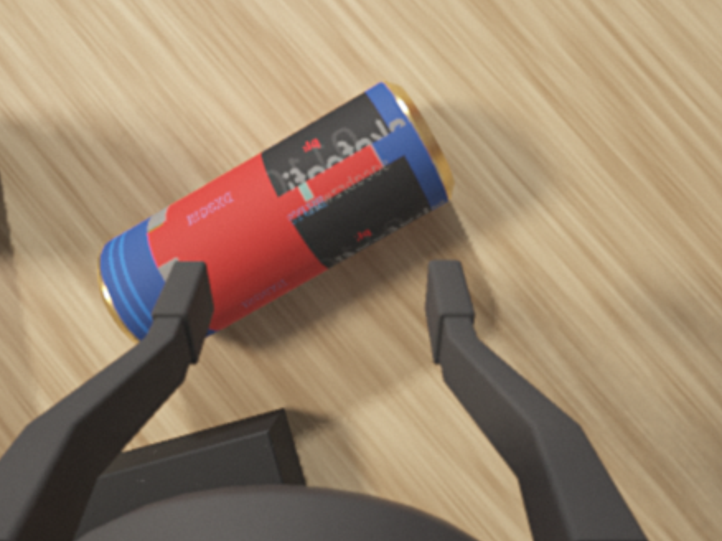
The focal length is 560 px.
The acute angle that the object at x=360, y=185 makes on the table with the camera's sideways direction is 29°.
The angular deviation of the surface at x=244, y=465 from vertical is 90°.
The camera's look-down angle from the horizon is 84°.
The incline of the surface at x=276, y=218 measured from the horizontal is 5°.
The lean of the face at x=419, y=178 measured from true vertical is 55°.
